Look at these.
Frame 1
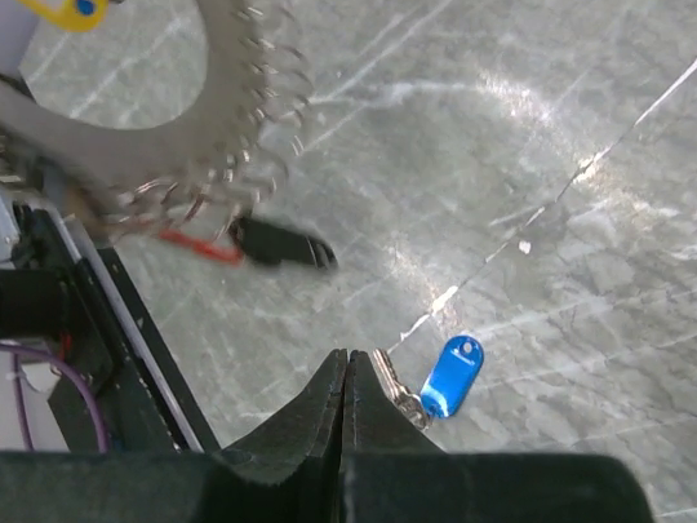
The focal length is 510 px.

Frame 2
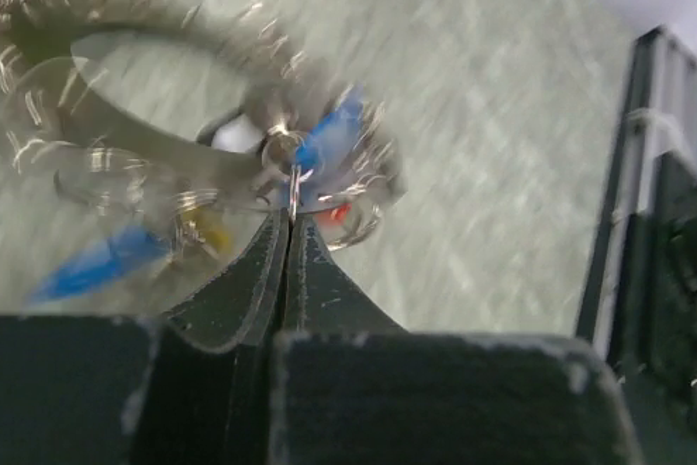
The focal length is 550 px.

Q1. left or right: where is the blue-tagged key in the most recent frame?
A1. left

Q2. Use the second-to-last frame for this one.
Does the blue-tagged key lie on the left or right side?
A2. right

